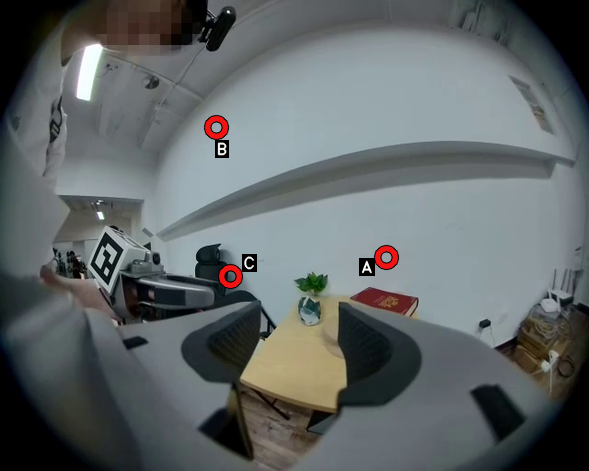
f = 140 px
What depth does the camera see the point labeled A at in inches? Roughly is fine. 27 inches
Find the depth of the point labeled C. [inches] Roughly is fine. 47 inches
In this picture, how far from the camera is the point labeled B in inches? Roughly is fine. 40 inches
